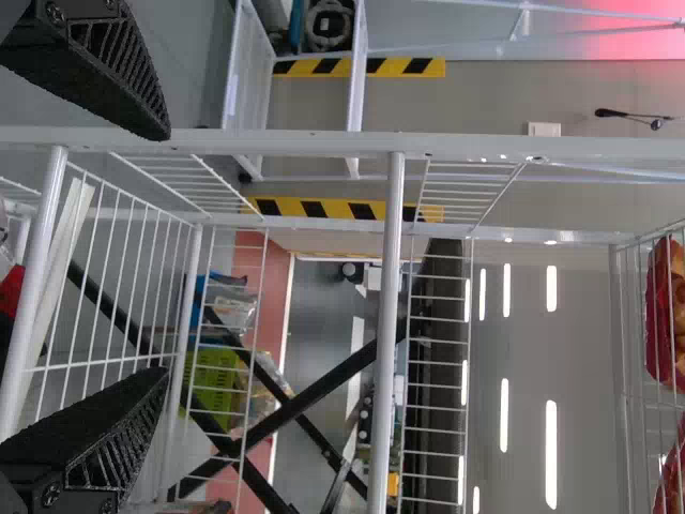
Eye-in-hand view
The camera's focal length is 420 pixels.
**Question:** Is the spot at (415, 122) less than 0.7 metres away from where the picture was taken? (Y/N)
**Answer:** N

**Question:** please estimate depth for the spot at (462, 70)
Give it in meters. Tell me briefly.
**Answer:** I'd say 1.67 metres.

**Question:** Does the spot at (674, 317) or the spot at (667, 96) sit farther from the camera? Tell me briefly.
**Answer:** The farther one is the spot at (667, 96).

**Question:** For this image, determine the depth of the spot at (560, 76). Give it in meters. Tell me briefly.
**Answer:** 1.60 metres from the camera.

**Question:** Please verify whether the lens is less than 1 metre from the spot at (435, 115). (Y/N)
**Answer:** N

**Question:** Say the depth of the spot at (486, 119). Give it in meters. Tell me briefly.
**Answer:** Close to 1.61 metres.

